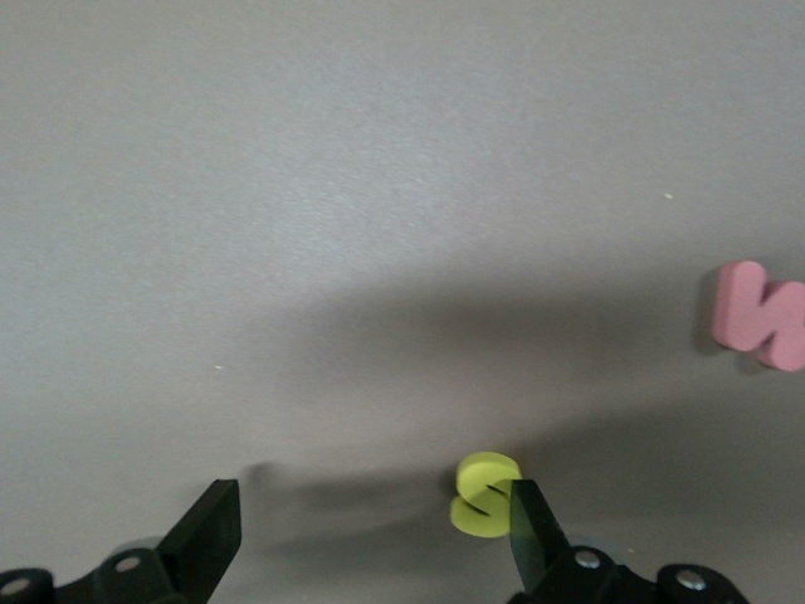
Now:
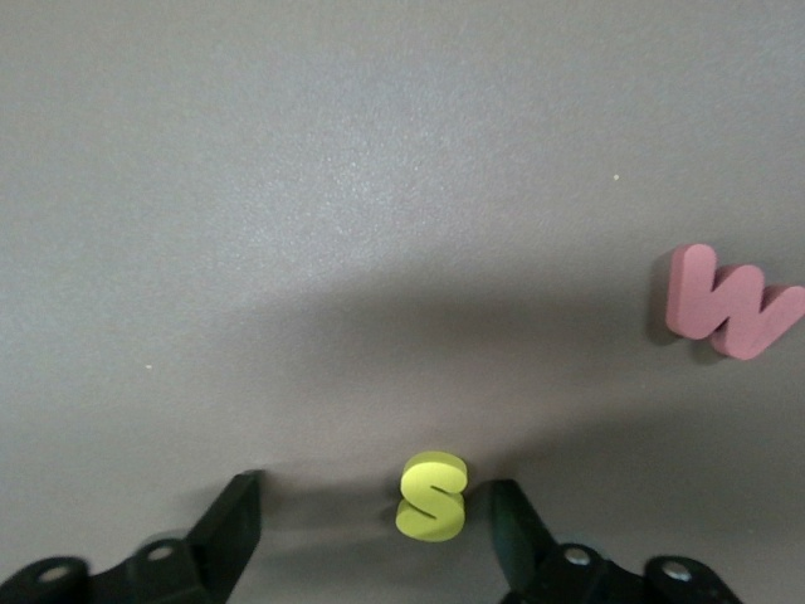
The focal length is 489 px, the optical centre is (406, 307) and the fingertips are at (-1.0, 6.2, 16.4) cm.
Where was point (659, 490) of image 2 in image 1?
[699, 489]
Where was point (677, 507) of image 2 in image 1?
[716, 507]
